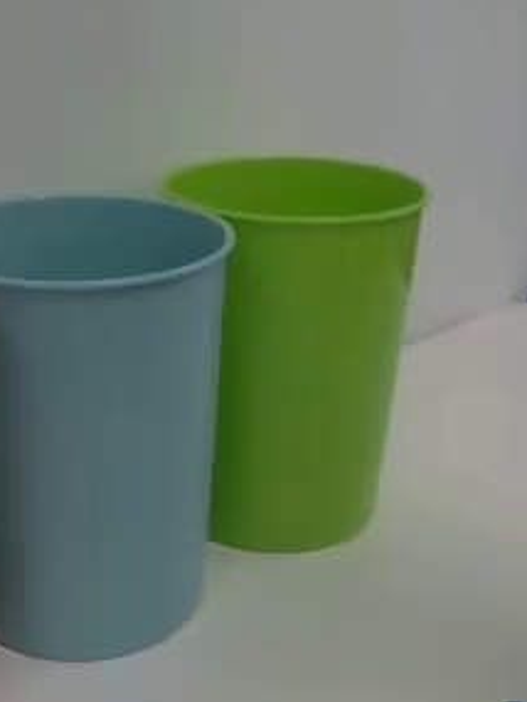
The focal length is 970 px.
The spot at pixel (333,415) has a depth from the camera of 23.7 in.
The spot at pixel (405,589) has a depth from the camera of 23.8 in.
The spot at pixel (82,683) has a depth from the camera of 19.7 in.
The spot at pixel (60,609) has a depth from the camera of 19.8 in.
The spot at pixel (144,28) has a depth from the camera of 23.9 in.
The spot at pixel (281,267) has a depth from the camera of 21.7 in.
